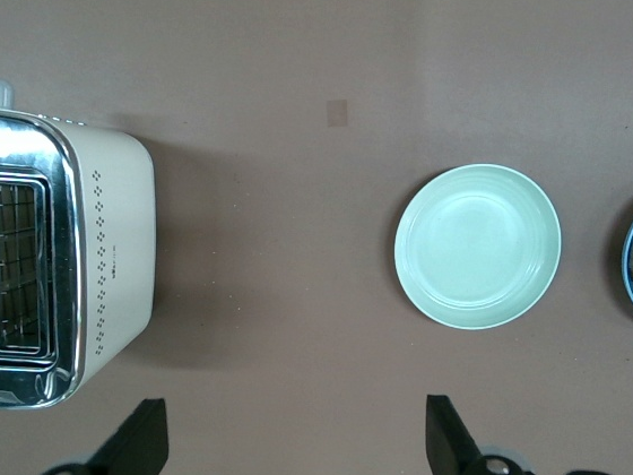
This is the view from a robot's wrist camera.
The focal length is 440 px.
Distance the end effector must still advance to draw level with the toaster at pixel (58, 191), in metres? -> 0.182 m
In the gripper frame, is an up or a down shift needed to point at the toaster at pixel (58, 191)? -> Up
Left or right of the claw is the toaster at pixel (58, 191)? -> Left
